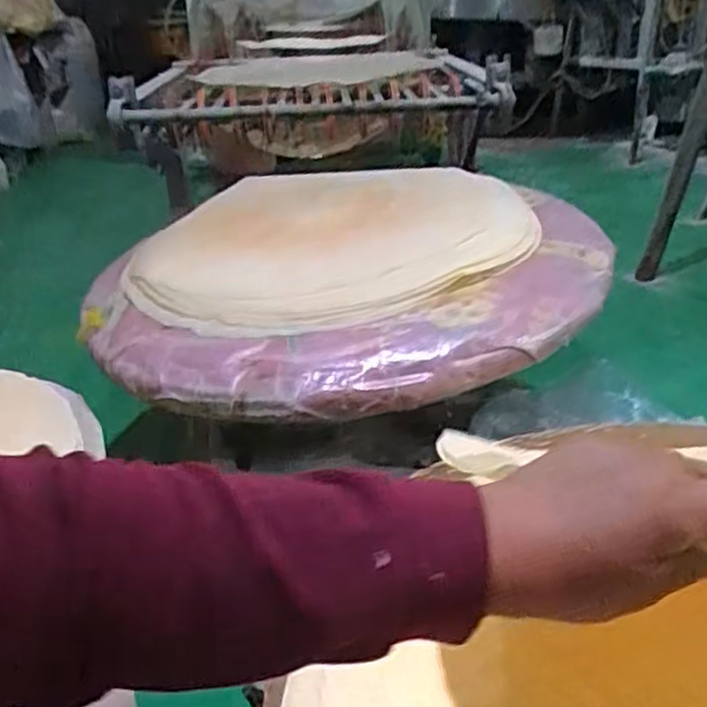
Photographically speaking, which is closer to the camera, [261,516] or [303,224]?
[261,516]

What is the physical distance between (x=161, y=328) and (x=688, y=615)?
73.0cm

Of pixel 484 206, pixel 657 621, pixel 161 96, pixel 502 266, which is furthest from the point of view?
pixel 161 96

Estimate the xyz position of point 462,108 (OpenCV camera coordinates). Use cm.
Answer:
(21.0, -47.4, 144.2)

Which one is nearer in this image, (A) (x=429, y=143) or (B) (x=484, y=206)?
(B) (x=484, y=206)

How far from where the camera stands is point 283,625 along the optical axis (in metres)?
0.31

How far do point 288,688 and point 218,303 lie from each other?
0.60 metres

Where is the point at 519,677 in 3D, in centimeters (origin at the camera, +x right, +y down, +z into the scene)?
(12.1, 23.5, 54.2)

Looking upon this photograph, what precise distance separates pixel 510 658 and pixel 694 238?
218.8 centimetres

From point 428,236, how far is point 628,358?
2.662ft

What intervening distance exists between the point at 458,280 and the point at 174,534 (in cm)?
70.3

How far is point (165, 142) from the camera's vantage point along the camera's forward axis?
166.8 cm

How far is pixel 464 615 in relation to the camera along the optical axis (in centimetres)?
32.0

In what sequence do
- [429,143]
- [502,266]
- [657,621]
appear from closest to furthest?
1. [657,621]
2. [502,266]
3. [429,143]

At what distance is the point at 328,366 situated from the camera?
887 millimetres

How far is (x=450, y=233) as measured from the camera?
1.08 m

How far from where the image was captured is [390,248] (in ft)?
3.44

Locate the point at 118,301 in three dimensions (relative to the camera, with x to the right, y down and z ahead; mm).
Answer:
(-344, -75, 1091)

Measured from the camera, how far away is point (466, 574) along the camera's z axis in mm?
312

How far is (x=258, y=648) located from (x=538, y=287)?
75.4 centimetres

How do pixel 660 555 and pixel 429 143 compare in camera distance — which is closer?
pixel 660 555

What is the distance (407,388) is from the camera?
85.8cm

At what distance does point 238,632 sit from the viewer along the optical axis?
30.7cm
